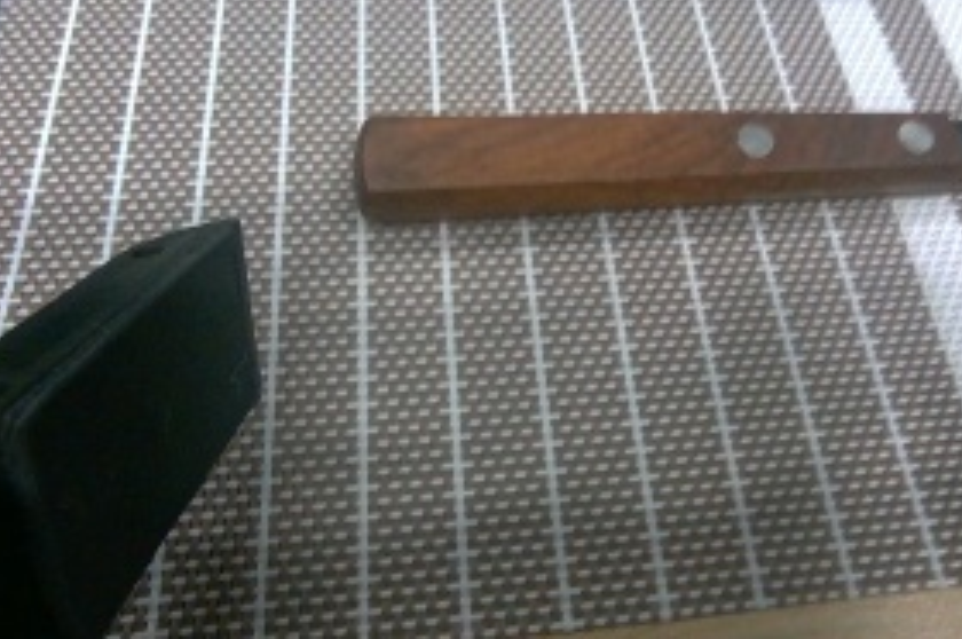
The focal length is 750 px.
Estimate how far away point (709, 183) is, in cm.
11.8
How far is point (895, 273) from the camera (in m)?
0.12
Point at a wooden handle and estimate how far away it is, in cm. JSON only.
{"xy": [661, 159], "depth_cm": 11.6}
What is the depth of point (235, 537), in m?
0.10
